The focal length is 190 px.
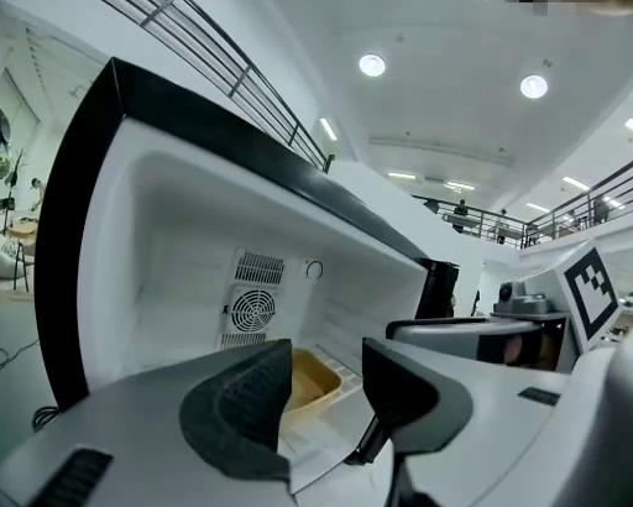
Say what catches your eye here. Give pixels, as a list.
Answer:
- container (308, 380)

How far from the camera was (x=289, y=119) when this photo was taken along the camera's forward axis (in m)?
3.201

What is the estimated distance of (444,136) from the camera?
12.174ft

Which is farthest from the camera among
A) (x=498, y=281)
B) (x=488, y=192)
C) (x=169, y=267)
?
(x=488, y=192)

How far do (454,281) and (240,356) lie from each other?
34.2 cm

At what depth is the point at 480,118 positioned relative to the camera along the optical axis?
2680mm

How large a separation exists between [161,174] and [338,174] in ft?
15.757

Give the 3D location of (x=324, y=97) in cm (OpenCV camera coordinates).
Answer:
(14.8, -366.5, 357.7)

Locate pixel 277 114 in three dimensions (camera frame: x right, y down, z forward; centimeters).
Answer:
(-74.6, -255.9, 292.7)

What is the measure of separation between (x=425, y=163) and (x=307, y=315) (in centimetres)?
625.1

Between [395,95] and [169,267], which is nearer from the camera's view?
[169,267]

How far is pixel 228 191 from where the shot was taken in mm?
82

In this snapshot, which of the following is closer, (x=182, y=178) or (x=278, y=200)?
(x=182, y=178)

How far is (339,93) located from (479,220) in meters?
5.010

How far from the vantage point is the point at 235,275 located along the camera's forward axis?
0.965 feet

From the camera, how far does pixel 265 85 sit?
2456mm

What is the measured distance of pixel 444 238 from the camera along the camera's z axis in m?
3.448

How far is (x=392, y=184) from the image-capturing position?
157.17 inches
